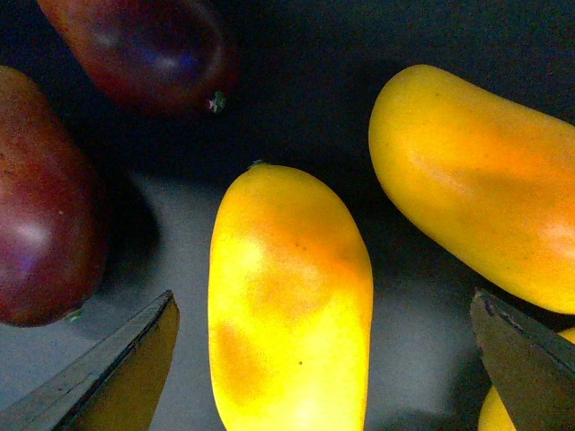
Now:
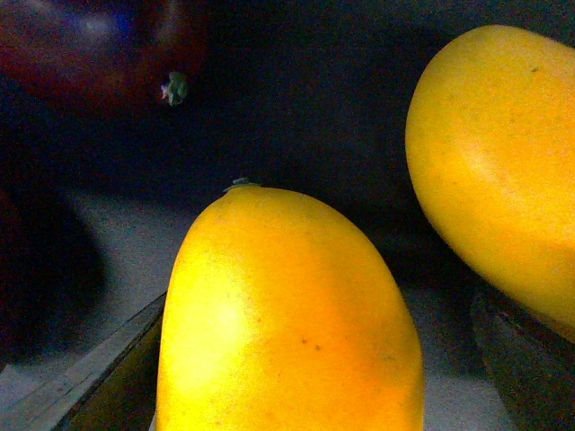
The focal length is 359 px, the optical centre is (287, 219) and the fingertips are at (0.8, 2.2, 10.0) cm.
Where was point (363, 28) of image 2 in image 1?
[347, 55]
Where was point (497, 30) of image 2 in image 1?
[424, 69]
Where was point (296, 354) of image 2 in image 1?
[292, 251]
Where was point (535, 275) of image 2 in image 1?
[445, 220]
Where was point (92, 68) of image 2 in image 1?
[165, 90]
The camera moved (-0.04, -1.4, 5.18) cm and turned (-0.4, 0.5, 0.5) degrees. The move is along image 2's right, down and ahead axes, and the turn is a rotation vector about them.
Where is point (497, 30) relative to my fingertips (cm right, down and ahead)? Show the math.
In image 1: (424, 69)
Lens distortion: small
Corrected for the turn = (424, 69) rotated by (0.4, -0.5, -0.5) degrees = (419, 65)
Shift in x = 419 - 497 = -78 px
Pixels from centre = 419 - 287 = 132 px
Depth = (focal length * move right - pixels from centre * move ahead) / shift = (359 * (-0.04) - 132 * 5.18) / (-78) = (-14.36 - 683.76) / (-78) = -698.12 / (-78) = 9.0 cm
Right of the camera = (x - centre x) * depth / focal length = (497 - 287) * 9.0 / 359 = 5.3 cm
Down from the camera = (y - centre y) * depth / focal length = (30 - 219) * 9.0 / 359 = -4.7 cm
From the fingertips = (right, down, depth) - fingertips = (5.3, -4.7, 9.0) - (0.8, 2.2, 10.0) = (4.5, -6.9, -1.0) cm
Between the fingers? no
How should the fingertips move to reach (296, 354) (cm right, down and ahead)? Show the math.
In image 1: (292, 251)
Lens distortion: small
Corrected for the turn = (292, 251) rotated by (0.4, -0.5, -0.5) degrees = (289, 248)
Shift in y = 248 - 354 = -106 px
Pixels from centre = 248 - 219 = 29 px
Depth = (focal length * move down - pixels from centre * move ahead) / shift = (359 * (-1.4) - 29 * 5.18) / (-106) = (-502.6 - 150.22) / (-106) = -652.82 / (-106) = 6.2 cm
Right of the camera = (x - centre x) * depth / focal length = (296 - 287) * 6.2 / 359 = 0.2 cm
Down from the camera = (y - centre y) * depth / focal length = (354 - 219) * 6.2 / 359 = 2.3 cm
From the fingertips = (right, down, depth) - fingertips = (0.2, 2.3, 6.2) - (0.8, 2.2, 10.0) = (-0.6, 0.1, -3.8) cm
Between the fingers? no
